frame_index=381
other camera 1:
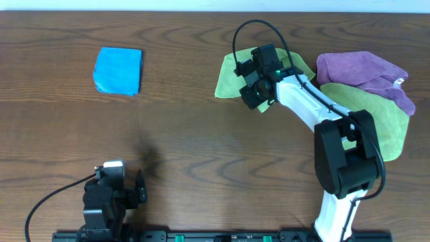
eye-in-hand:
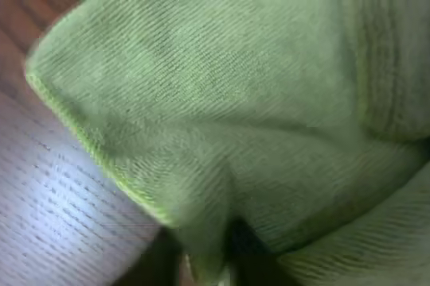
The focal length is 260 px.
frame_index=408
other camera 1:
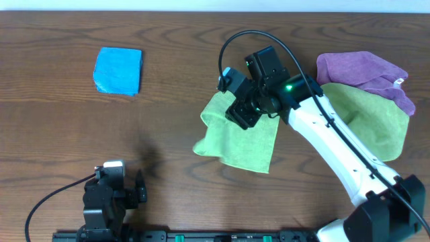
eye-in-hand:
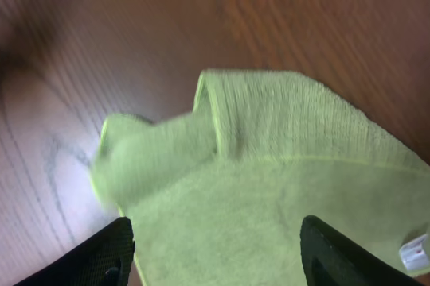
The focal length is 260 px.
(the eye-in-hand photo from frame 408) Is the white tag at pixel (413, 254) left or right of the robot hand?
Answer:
Looks like right.
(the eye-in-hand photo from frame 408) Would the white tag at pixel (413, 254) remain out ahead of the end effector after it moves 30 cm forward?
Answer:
no
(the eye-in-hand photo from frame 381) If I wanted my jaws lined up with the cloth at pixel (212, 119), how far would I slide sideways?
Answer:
Estimate: 0.5 cm right.
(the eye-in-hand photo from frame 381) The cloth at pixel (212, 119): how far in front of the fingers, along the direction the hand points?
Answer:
Roughly 3.3 cm.
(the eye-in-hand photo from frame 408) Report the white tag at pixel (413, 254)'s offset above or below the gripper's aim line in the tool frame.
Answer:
Offset is 12.9 cm down.
